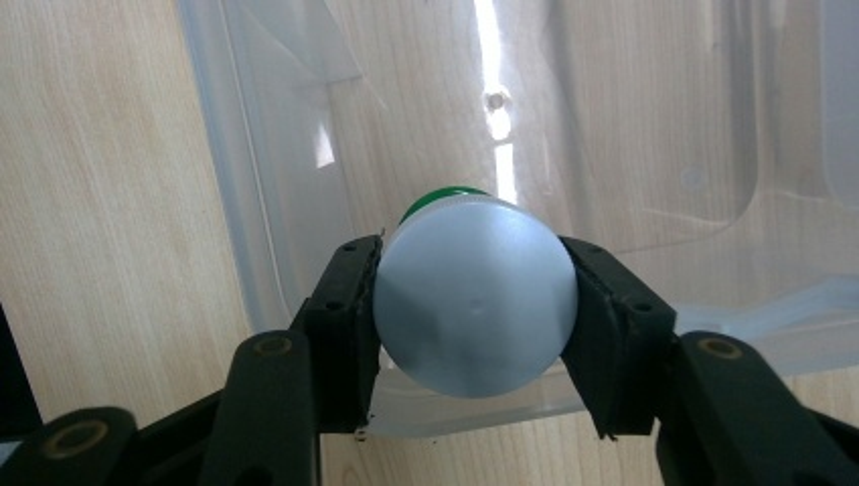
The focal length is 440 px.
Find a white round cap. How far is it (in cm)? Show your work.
Pixel: (475, 298)
Endpoints: (375, 295), (576, 295)
Size in the image = 576 − 375 = 201 px
Real size ≈ 4.0 cm
Distance = focal length × real size / size in the image = 440 × 4.0 / 201 = 8.8 cm
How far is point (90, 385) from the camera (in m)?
0.20
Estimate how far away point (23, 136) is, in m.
0.18
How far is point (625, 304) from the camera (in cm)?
7.3
